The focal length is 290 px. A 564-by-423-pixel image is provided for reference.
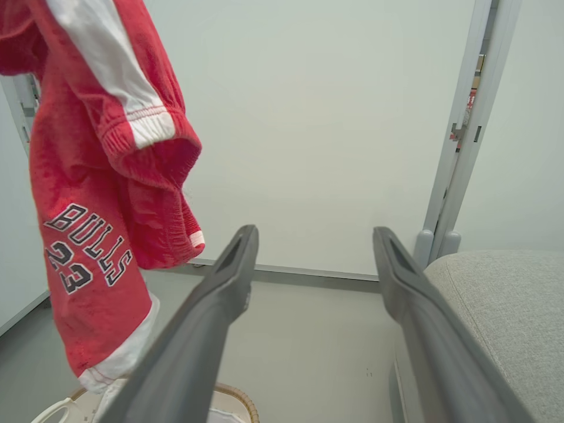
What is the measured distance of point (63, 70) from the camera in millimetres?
157

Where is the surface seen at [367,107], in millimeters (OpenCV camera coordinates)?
(188, -229, 619)

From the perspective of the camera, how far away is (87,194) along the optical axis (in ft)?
0.650

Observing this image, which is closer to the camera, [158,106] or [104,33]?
[104,33]

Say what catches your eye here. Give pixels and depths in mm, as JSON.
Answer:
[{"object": "red garment", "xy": [100, 193], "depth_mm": 205}, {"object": "writing", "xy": [86, 247], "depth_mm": 202}]

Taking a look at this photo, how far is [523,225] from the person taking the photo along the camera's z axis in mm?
657

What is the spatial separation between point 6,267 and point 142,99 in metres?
0.728

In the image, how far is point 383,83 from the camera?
1.944 ft

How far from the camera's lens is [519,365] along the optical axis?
26.6 centimetres

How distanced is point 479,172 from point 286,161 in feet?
1.483

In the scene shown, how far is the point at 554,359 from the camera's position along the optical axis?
255mm

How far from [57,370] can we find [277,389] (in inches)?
19.02

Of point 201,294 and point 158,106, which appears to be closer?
point 201,294

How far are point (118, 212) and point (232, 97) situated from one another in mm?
508

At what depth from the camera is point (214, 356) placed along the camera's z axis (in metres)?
0.073

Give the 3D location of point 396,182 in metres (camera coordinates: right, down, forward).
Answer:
(0.275, -0.070, 0.675)

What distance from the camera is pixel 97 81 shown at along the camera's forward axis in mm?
160

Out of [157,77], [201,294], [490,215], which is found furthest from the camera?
[490,215]
